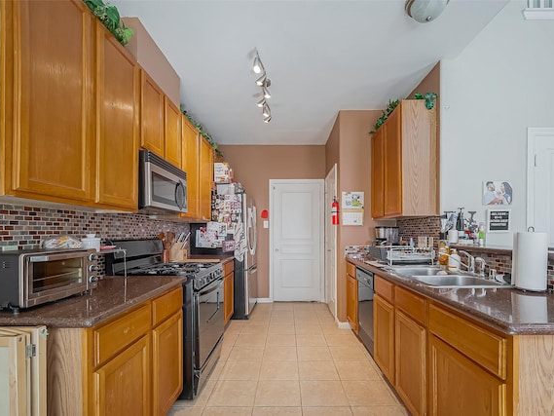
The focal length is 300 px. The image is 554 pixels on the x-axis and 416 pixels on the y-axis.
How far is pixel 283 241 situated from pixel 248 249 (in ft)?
3.07

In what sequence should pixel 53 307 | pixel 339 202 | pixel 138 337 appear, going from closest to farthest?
1. pixel 53 307
2. pixel 138 337
3. pixel 339 202

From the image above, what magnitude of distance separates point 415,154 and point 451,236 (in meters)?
0.78

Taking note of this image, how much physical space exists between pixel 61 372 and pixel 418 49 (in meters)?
3.00

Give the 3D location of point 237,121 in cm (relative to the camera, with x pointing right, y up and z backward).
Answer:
(-53, 115, -400)

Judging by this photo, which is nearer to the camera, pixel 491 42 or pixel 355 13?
pixel 355 13

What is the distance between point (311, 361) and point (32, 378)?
224cm

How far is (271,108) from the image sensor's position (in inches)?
142

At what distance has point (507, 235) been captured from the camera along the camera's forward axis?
2524 mm

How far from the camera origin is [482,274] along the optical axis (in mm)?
1990

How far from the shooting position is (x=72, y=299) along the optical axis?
143cm

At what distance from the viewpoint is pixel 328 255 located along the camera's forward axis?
4.53 metres

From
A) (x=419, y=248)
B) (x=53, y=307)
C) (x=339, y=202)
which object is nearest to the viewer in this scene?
(x=53, y=307)

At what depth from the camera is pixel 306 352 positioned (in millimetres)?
2987

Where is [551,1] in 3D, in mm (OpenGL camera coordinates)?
(2398, 1802, -2544)

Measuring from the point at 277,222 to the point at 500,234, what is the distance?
3.15 metres

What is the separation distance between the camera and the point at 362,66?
266 centimetres

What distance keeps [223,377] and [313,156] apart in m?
3.57

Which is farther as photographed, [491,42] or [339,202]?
[339,202]

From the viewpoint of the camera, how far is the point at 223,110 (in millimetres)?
3645

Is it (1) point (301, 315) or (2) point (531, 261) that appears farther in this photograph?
(1) point (301, 315)

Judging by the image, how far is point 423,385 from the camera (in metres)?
1.66

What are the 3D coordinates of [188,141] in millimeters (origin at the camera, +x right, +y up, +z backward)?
(-914, 687, -3140)
